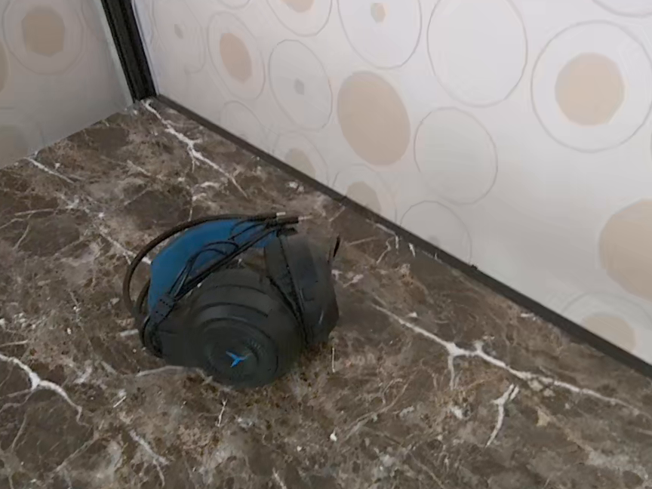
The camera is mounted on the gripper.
Next, the distance between the surface at 105,212 and the black headphones at 238,312.
roughly 31.9 centimeters
Estimate the camera's range to the black headphones at 238,312.
I'd estimate 41.5 centimeters.
Tell me how far into the scene the surface at 478,206 sits, measured from the camera.
Somewhere near 56.7 centimeters.
how far is the surface at 478,206 from the surface at 646,451 in real life
Roughly 28.5 centimeters in a straight line.
please estimate depth for the surface at 646,451
About 41.3 centimeters.
